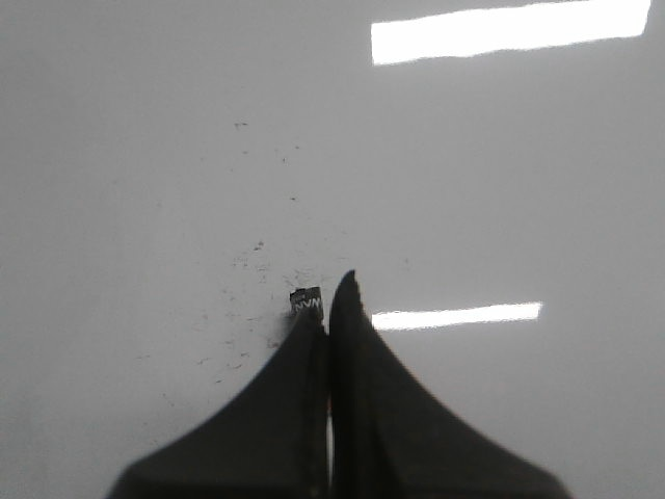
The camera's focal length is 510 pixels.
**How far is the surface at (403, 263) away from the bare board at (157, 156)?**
approximately 7.5 in

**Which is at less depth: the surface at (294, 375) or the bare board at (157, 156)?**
the surface at (294, 375)

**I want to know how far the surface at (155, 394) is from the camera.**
approximately 12.9 in

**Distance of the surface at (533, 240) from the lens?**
approximately 13.7 in

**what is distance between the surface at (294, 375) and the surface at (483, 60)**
approximately 13.5 in

